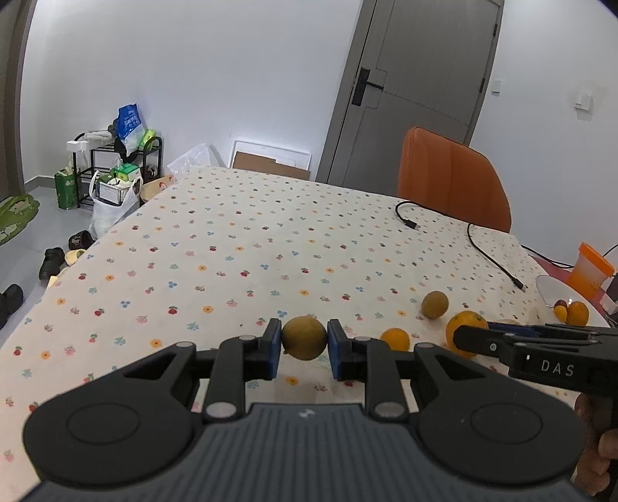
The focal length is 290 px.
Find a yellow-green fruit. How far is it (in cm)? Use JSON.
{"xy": [303, 335], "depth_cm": 13.0}
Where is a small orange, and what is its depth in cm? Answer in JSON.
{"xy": [396, 337], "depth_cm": 18.9}
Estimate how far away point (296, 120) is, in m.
1.52
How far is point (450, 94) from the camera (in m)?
1.39
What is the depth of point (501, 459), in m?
0.04
